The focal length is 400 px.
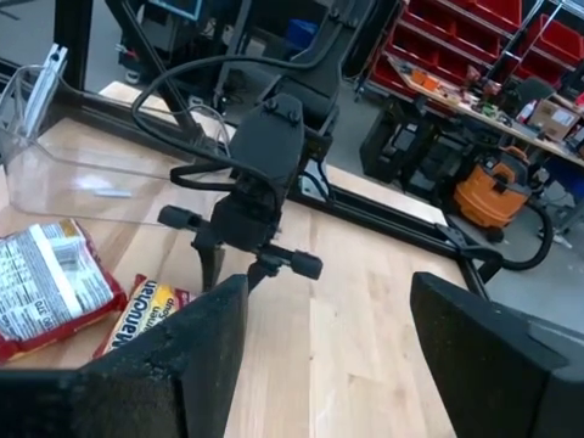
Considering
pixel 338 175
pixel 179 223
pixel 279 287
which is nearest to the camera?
pixel 179 223

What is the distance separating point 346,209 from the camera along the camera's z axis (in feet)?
2.23

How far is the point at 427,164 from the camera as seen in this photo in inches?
115.55

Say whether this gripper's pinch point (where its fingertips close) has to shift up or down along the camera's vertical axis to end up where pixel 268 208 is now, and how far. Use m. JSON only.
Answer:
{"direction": "up", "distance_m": 0.028}

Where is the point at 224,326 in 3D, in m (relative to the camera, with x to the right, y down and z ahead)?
(-0.014, 0.022, 0.080)

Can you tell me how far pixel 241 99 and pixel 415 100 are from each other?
128.8 cm

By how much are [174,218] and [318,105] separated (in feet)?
0.62

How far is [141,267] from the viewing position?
1.441 ft

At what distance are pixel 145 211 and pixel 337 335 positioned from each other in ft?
0.95

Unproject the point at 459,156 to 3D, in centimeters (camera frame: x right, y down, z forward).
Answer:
(122.6, -45.9, 288.3)

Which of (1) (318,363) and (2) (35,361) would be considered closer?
(2) (35,361)

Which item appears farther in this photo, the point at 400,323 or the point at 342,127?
the point at 342,127

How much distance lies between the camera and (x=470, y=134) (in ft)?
9.33

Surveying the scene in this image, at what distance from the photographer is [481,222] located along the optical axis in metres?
2.80

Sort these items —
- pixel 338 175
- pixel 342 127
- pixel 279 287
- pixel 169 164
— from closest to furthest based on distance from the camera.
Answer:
pixel 279 287
pixel 169 164
pixel 338 175
pixel 342 127

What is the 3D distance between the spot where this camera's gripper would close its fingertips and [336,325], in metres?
0.40

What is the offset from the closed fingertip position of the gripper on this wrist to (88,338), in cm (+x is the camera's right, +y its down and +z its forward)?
(-19.6, 9.0, 24.5)

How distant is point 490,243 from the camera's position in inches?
109.53

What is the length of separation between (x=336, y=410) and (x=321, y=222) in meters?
0.32

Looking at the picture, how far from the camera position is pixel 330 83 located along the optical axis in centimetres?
41.6

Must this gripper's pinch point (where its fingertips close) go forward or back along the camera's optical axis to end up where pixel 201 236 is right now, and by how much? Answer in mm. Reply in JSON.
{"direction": "forward", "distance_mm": 294}

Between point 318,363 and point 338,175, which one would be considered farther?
point 338,175

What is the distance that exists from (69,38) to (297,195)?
1.305 ft

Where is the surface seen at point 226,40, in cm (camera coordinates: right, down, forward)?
(-41.6, -113.6, 250.4)

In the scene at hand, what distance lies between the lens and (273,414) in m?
0.37

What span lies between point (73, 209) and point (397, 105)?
9.082ft

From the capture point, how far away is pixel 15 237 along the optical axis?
1.187ft
